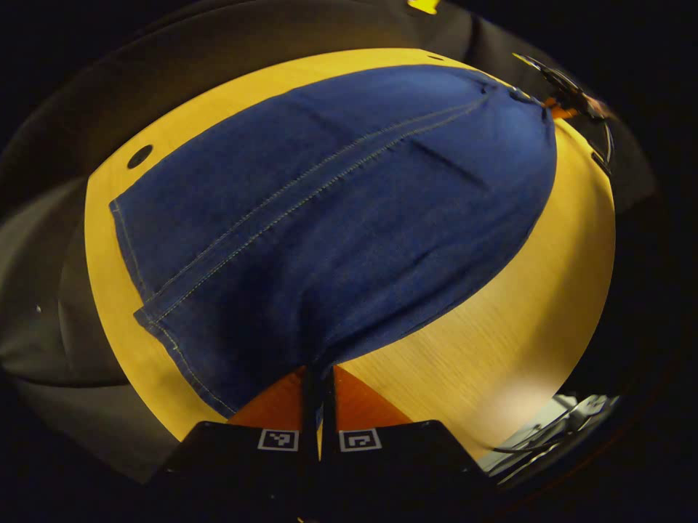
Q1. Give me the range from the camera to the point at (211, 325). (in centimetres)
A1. 14.2 centimetres

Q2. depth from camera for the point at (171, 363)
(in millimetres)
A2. 133 millimetres

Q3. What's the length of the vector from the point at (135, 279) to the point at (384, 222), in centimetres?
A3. 23.3 centimetres

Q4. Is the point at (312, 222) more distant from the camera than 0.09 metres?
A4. yes

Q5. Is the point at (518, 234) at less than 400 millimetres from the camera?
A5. yes

